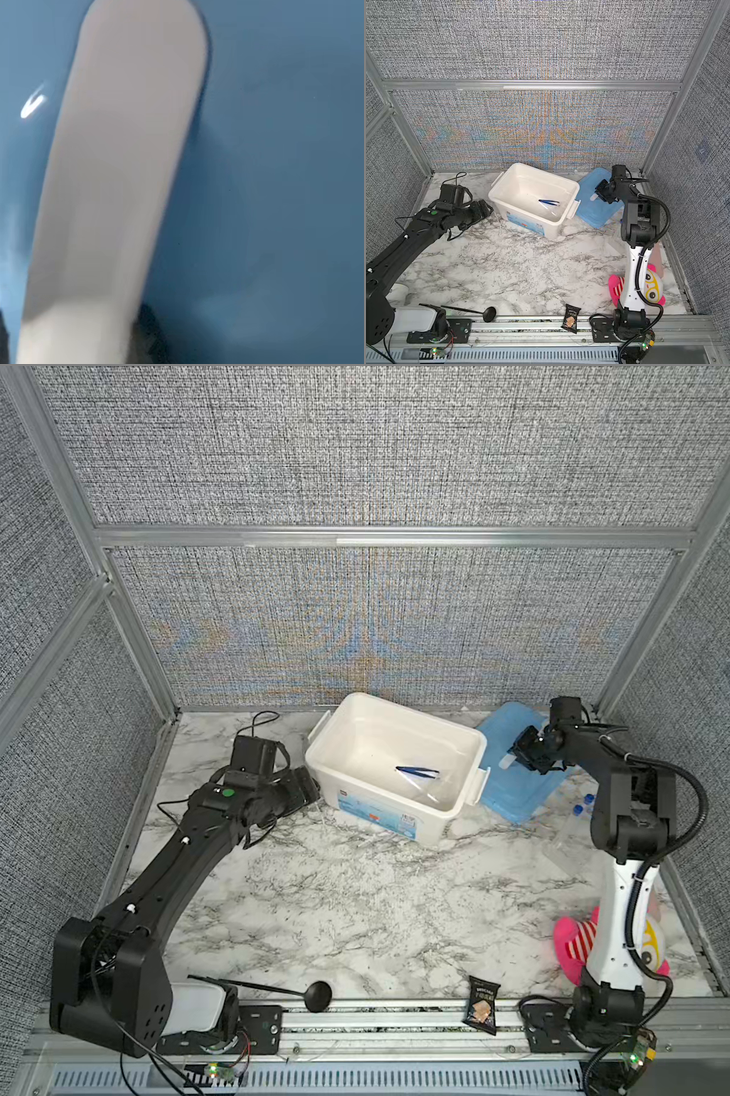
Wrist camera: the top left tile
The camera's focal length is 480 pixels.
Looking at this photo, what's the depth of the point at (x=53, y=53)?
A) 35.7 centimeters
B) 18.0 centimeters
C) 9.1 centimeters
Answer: C)
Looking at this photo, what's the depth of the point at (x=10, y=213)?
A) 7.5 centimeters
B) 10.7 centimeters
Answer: B)
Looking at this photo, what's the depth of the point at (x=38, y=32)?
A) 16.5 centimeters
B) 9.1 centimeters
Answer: B)
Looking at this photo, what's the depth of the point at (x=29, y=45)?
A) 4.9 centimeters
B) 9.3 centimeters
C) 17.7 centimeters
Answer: B)
